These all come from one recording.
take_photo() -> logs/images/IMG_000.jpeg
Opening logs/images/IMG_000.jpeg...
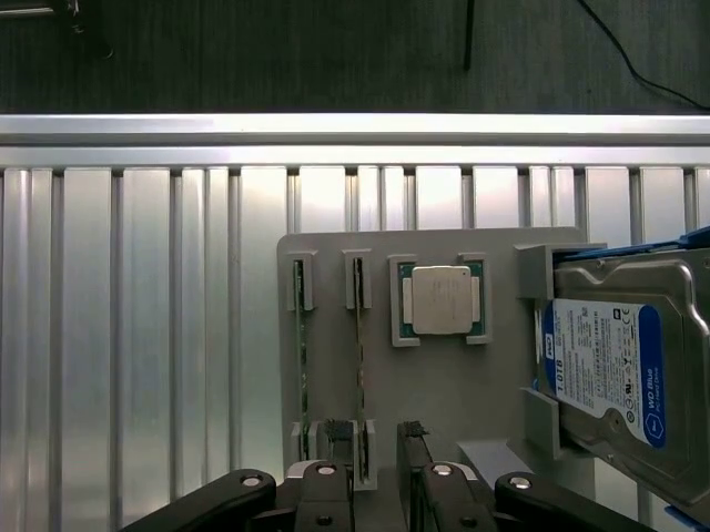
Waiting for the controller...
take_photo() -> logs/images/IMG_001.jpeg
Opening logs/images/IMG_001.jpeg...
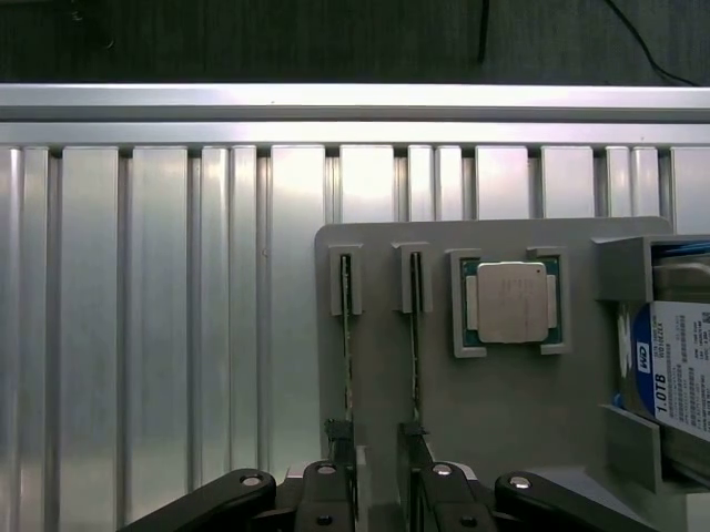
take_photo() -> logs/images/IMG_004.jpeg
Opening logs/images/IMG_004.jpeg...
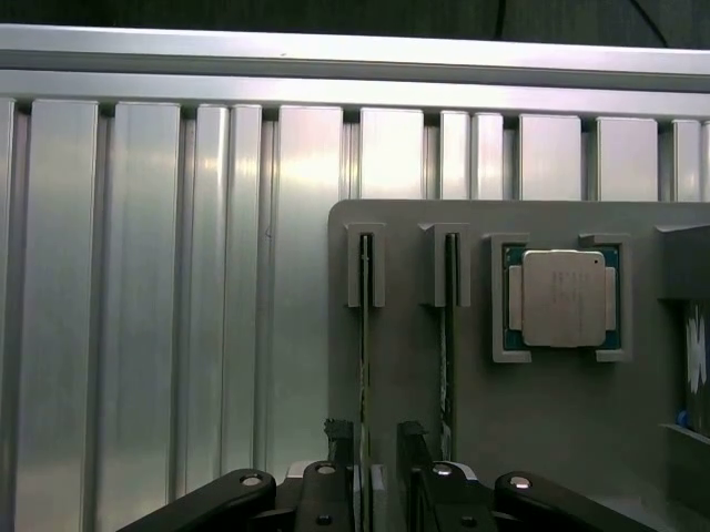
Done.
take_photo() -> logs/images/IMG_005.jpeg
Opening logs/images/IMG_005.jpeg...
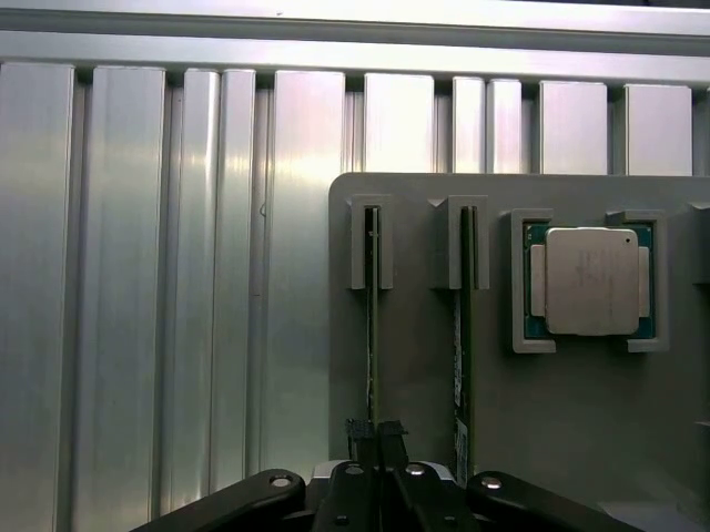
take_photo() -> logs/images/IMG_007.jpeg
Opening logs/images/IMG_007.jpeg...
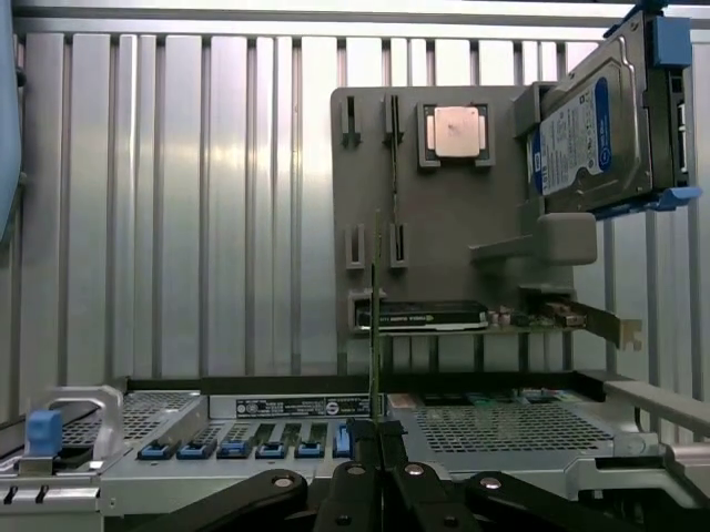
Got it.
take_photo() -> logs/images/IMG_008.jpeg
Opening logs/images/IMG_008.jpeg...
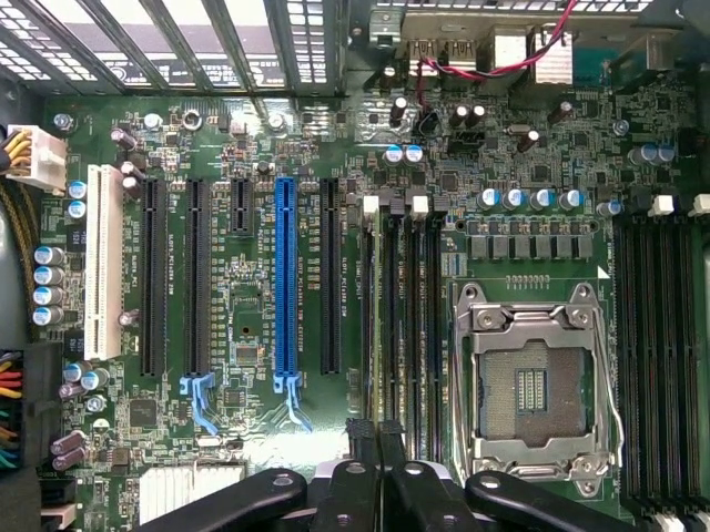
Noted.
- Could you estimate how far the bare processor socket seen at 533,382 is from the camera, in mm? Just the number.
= 207
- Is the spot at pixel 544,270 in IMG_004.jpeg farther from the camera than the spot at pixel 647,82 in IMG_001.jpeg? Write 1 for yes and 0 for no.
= 0
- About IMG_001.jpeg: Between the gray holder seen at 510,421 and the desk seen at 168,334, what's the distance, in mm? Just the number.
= 200
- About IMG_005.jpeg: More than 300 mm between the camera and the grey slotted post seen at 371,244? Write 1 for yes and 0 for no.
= 0
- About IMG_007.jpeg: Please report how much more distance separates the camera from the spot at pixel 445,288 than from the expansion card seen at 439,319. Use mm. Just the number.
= 72
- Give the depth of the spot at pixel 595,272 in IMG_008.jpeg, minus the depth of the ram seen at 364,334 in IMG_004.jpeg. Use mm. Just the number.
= 29
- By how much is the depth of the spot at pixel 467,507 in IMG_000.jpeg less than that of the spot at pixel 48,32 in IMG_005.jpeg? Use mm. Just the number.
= 100
